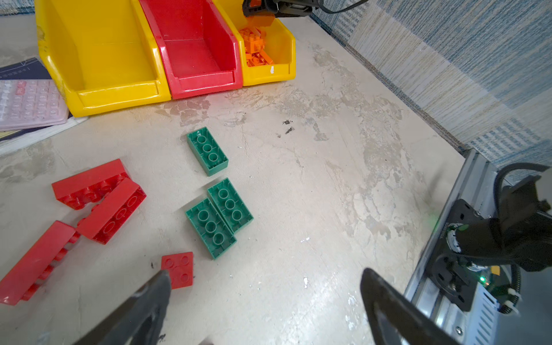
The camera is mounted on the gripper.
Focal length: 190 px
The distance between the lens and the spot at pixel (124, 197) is 21.3 cm.
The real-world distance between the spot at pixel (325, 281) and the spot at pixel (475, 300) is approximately 25.4 cm.
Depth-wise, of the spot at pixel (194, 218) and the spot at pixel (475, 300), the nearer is the spot at pixel (194, 218).
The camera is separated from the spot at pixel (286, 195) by 30.1 cm.
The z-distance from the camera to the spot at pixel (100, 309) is 19.2 cm.
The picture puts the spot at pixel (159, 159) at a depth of 27.6 cm.
